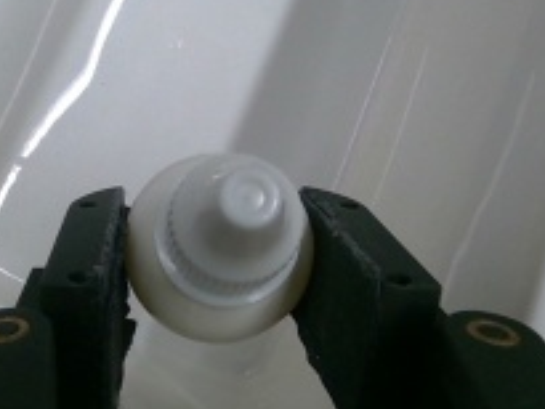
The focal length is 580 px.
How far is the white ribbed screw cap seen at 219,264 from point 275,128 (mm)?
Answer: About 140 mm, straight-line.
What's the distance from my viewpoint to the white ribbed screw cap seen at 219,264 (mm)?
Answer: Its depth is about 84 mm.
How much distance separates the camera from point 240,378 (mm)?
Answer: The depth is 200 mm.
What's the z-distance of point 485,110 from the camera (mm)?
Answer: About 234 mm.
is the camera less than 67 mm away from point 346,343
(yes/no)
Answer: No
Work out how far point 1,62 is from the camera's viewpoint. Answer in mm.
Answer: The depth is 206 mm.
